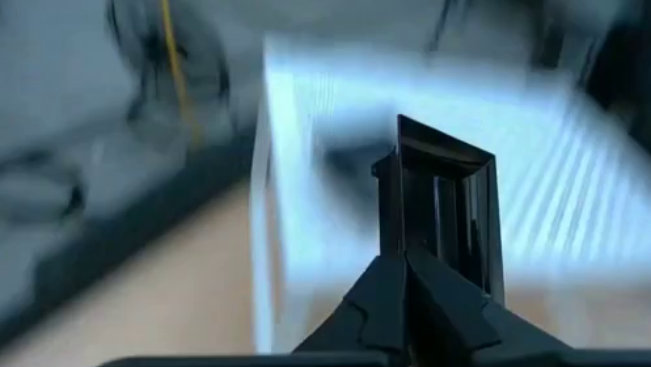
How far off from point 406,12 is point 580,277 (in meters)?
3.830

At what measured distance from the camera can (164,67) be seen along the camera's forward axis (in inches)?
64.67

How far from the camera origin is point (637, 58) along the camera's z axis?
1.731 feet

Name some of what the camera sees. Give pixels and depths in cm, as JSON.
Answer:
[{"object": "square black plate", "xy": [440, 210], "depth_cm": 12.1}]

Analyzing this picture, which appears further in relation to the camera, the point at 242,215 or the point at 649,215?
the point at 242,215

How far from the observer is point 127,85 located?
2.026 meters

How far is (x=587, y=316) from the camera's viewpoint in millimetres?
428

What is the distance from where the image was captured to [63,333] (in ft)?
1.038

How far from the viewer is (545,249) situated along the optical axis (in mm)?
260

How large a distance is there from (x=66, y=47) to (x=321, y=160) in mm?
2352

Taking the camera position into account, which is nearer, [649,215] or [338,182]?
[338,182]

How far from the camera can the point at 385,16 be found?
3.490 m

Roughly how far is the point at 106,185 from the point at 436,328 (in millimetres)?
1675

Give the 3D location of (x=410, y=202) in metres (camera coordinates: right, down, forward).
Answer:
(0.024, 0.005, 0.119)

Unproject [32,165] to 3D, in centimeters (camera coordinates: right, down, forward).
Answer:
(-102.2, -6.2, 155.5)

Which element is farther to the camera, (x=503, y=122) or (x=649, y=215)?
(x=503, y=122)

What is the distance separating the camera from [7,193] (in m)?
1.389

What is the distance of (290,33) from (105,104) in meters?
1.347
